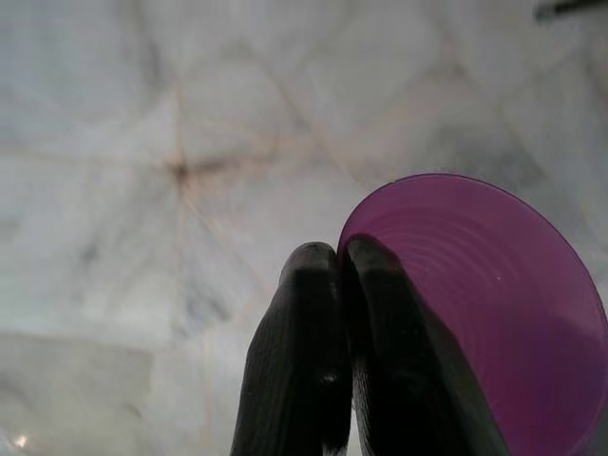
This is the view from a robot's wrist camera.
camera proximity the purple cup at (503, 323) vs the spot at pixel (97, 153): the purple cup at (503, 323)
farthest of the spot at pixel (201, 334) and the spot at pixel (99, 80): the spot at pixel (99, 80)
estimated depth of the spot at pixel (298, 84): 25.4 inches
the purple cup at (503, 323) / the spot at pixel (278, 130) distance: 22.3 inches
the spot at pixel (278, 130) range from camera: 25.3 inches
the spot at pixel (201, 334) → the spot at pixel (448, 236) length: 22.9 inches
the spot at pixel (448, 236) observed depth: 5.0 inches
